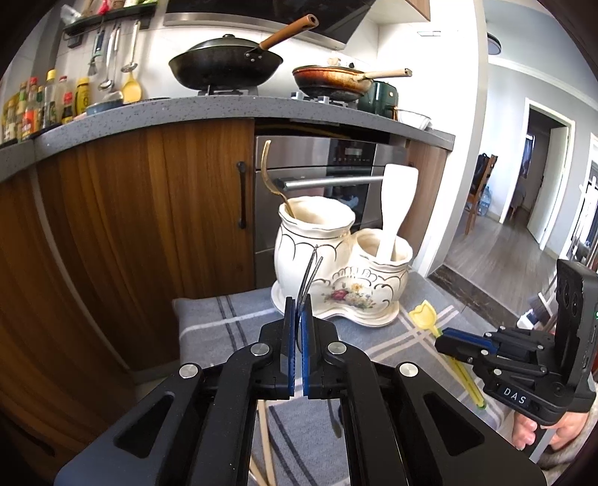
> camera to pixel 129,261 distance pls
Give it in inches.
15.3
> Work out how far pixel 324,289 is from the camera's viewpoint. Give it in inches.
10.1
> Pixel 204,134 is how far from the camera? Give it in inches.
14.4
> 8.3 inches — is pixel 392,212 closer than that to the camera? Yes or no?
No.
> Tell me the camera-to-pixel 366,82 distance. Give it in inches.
26.2
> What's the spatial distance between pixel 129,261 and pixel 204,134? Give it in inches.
11.9
